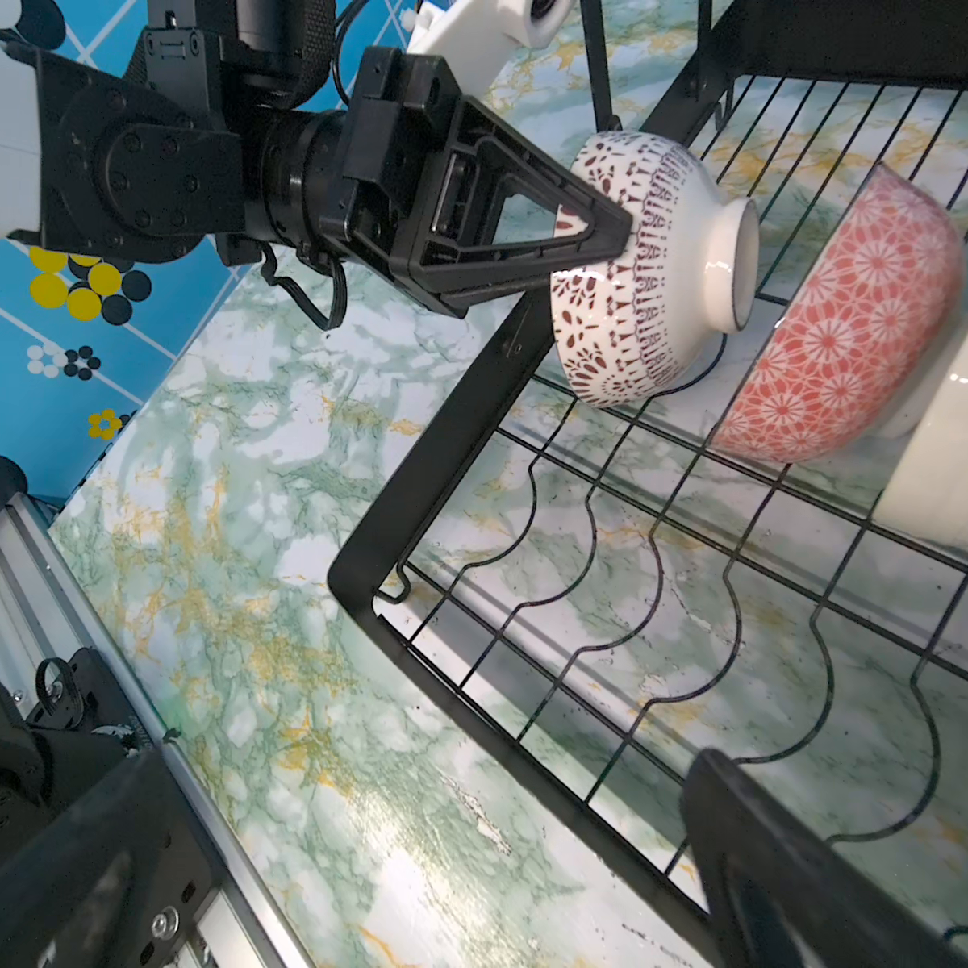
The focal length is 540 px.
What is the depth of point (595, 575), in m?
0.283
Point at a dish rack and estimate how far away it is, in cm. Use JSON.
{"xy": [630, 596], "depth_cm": 27.3}
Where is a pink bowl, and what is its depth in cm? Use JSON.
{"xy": [877, 297], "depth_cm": 18.0}
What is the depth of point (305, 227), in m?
0.246
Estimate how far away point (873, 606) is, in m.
0.233
